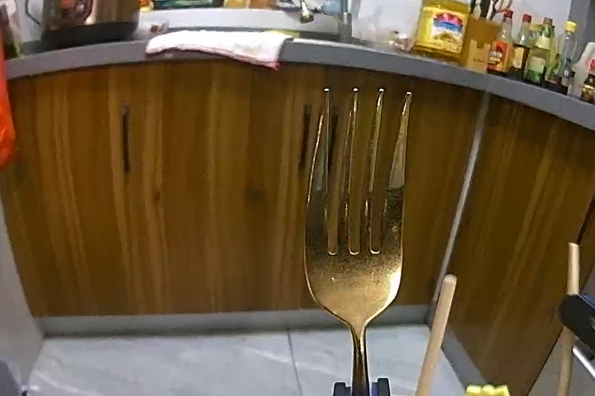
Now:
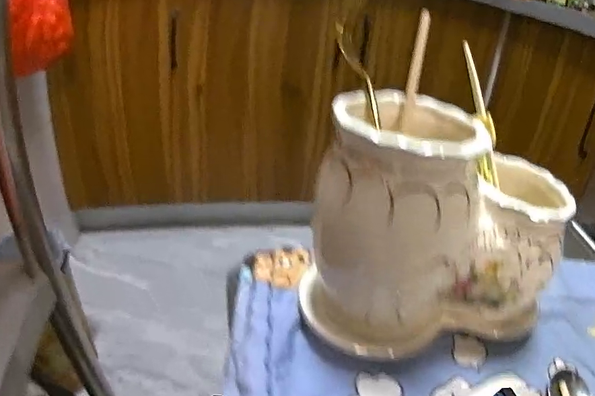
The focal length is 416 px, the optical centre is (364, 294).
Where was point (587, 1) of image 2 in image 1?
[567, 69]
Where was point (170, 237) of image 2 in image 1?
[136, 349]
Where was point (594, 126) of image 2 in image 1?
[589, 231]
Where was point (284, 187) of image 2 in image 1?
[253, 299]
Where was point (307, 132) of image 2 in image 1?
[274, 238]
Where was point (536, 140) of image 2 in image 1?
[521, 241]
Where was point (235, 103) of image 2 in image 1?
[195, 209]
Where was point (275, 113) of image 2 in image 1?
[239, 219]
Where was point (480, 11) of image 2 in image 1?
[457, 94]
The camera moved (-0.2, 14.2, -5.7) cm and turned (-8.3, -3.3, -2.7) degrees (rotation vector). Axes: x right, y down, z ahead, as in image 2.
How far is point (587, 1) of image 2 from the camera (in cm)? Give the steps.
Same point in image 1: (567, 69)
Lens distortion: too large to triangulate
Depth: about 93.5 cm
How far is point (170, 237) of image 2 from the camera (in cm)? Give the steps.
Same point in image 1: (136, 349)
Lens distortion: too large to triangulate
Depth: about 112.9 cm
